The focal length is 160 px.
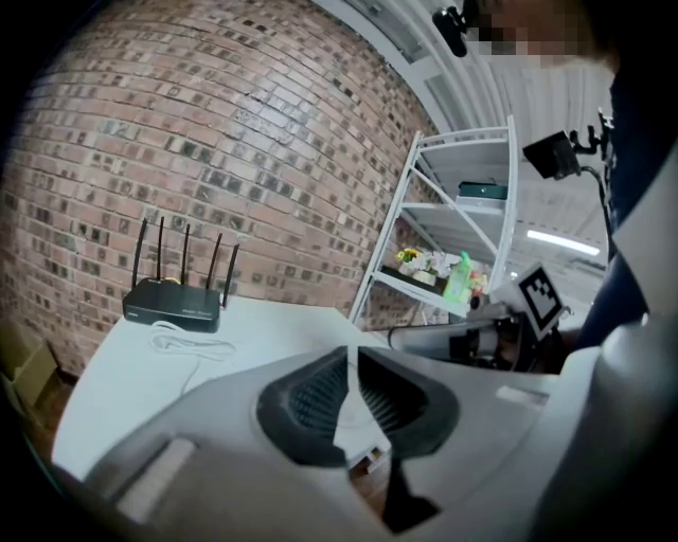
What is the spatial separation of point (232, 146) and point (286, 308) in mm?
637

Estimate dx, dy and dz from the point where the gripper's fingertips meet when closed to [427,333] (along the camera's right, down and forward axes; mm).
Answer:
(64, 3, 13)

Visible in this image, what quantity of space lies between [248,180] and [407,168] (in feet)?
2.666

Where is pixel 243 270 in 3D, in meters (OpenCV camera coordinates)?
(-0.377, 0.004, 0.541)

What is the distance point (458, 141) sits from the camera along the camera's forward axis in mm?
672

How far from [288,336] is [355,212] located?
61.2 centimetres

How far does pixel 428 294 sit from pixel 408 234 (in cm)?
57.1

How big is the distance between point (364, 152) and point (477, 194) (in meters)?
0.563

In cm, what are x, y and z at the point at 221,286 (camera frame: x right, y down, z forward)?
(-45.1, 6.3, 50.7)

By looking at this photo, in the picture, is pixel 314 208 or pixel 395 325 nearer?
pixel 314 208

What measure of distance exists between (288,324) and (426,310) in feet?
4.974

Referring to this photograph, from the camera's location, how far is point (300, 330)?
51.2 centimetres

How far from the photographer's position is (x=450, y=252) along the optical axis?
1315mm

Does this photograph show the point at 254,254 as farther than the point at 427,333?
Yes

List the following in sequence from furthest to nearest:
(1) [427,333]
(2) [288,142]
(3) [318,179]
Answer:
(3) [318,179], (2) [288,142], (1) [427,333]

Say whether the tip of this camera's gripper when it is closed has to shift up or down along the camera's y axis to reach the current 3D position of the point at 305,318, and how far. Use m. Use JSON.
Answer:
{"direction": "down", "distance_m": 0.142}

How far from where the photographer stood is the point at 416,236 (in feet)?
3.646

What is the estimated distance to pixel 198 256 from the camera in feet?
1.430

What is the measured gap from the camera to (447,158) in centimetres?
74.7

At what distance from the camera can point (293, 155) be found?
518mm

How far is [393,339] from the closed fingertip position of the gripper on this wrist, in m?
0.046

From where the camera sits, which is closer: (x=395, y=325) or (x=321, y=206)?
(x=321, y=206)

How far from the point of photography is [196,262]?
1.426 ft

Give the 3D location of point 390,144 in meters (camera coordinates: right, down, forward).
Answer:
(0.263, -0.707, 0.745)

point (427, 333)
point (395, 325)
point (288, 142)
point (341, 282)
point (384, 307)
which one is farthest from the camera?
point (395, 325)

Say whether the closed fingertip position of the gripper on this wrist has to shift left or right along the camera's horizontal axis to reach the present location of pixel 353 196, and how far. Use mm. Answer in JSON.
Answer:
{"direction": "right", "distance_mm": 38}

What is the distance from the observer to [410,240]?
1.078 meters
